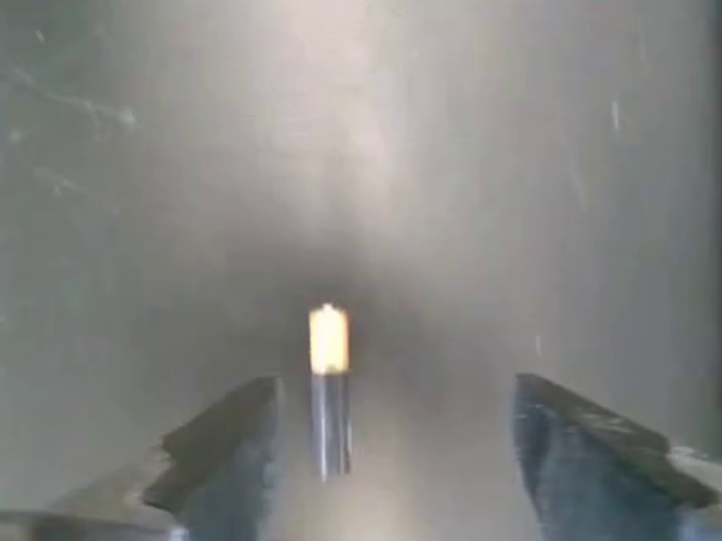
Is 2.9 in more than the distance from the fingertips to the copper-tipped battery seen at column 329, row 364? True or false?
true

